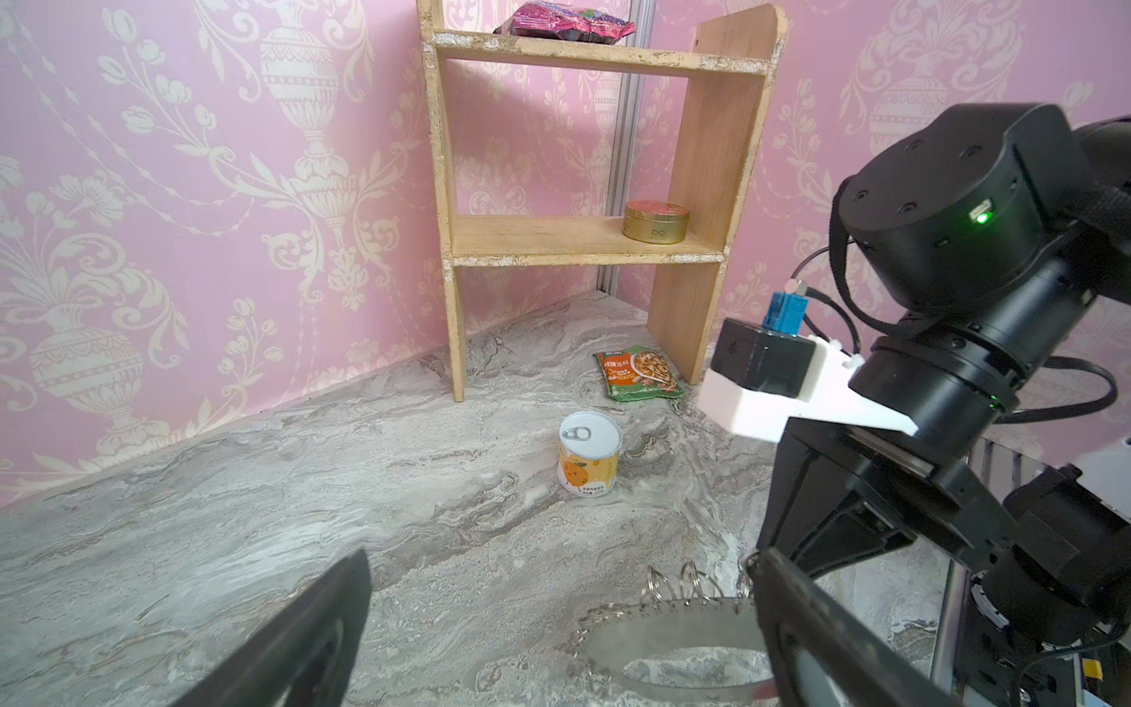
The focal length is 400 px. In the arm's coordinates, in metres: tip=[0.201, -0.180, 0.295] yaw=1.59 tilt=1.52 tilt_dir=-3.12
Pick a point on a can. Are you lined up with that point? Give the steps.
Can: pixel (589, 452)
Spot straight below the gripper: below the image
Offset right in the image ~ 0.052 m
Offset up in the image ~ 0.276 m
Image right, in the arm's axes = (cos(yaw), sin(yaw)) = (cos(1.59), sin(1.59)) = (-0.019, 1.000)
Image up, in the arm's axes = (-sin(yaw), cos(yaw)) = (-1.000, -0.019)
Move = offset right * image right + offset up * image up = 0.052 * (-0.019, 1.000) + 0.276 * (-1.000, -0.019) = (-0.277, 0.047) m
New position = tip + move = (0.201, -0.180) + (-0.277, 0.047) = (-0.076, -0.133) m
Length of the move = sqrt((-0.277)**2 + 0.047**2) = 0.281 m
Lined up (within 0.02 m)? 0.281 >= 0.02, so no
